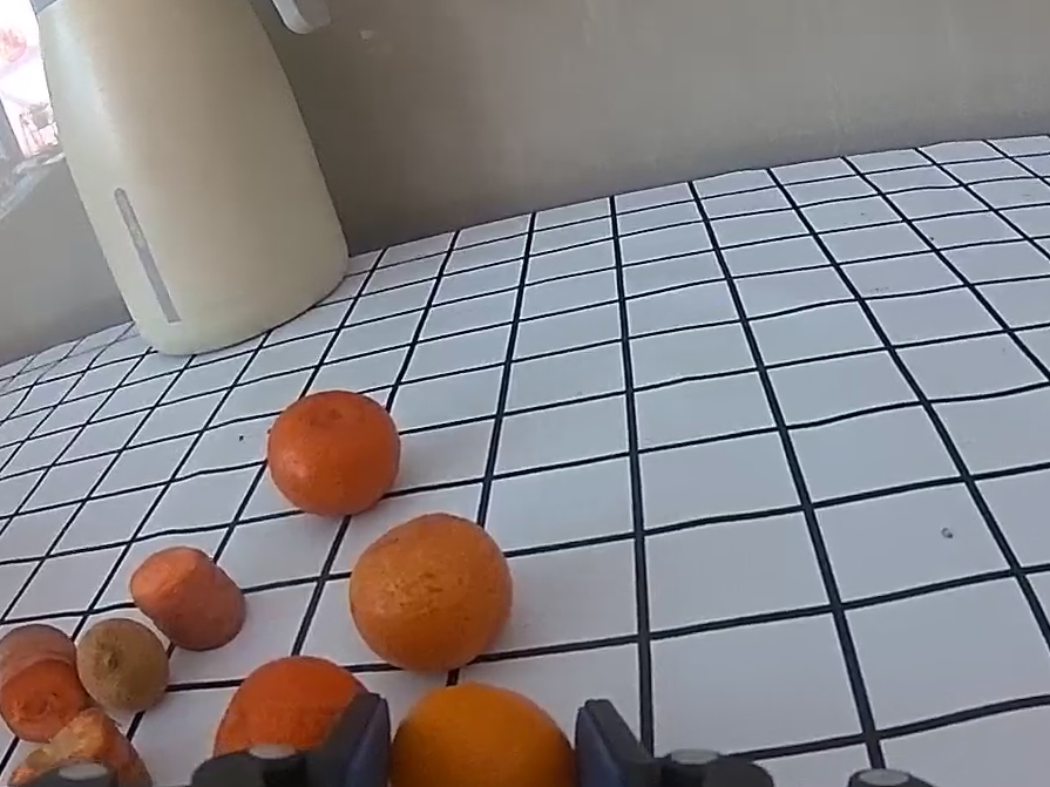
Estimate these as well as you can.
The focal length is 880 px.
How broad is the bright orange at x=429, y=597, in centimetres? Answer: 3.8 centimetres
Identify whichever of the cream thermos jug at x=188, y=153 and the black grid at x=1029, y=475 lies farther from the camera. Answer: the cream thermos jug
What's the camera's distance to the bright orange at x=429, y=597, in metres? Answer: 0.197 metres
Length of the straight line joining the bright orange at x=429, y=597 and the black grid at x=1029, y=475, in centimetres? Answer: 16.5 centimetres
